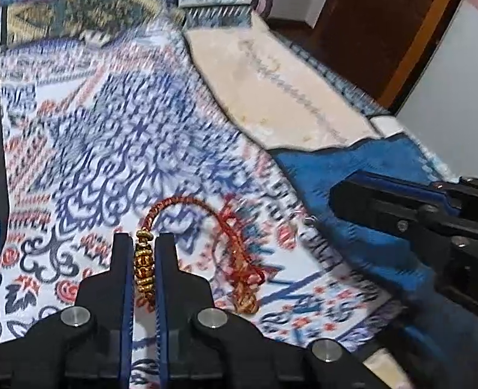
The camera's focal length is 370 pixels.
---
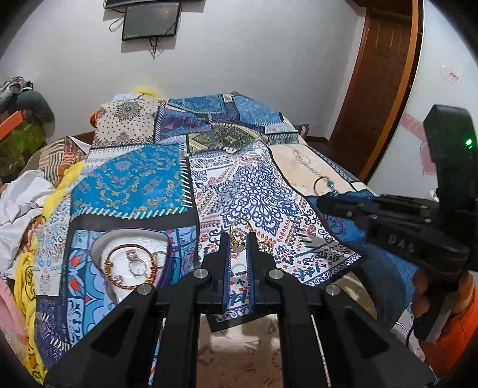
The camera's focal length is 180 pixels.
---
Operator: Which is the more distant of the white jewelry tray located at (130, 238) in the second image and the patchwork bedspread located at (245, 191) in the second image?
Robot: The patchwork bedspread is the more distant one.
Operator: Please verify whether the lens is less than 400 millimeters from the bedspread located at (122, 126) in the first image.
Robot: yes
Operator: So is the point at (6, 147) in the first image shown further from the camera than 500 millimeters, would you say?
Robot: no
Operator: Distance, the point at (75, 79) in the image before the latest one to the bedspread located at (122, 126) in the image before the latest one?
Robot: roughly 98 millimeters
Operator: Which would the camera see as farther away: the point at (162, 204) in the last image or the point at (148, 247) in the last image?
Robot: Probably the point at (162, 204) in the last image.
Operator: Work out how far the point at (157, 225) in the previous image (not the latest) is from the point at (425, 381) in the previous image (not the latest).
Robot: I get 143 millimeters.
